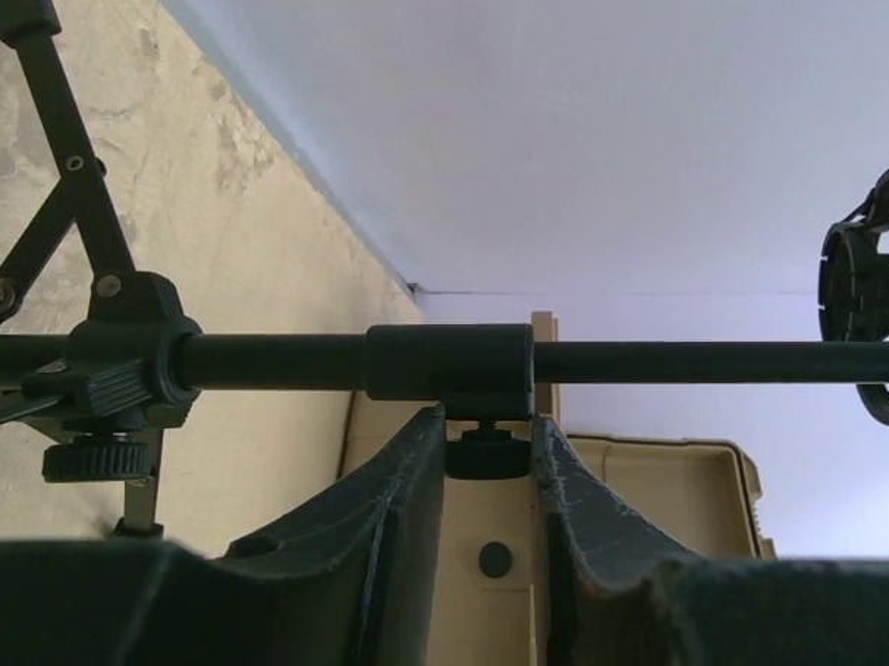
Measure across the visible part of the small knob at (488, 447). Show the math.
Real span ~ 1.3 cm
Edge pixels: (488, 421), (488, 480)
Apparent span = 480 - 421 = 59 px
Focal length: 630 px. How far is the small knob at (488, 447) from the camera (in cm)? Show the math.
Distance = focal length * real span / apparent span = 630 * 1.3 / 59 = 13.9 cm
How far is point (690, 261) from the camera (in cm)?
75.3
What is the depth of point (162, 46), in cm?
26.6
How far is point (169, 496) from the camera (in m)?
0.271
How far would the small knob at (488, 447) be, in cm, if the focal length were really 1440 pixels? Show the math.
Distance = focal length * real span / apparent span = 1440 * 1.3 / 59 = 31.7 cm
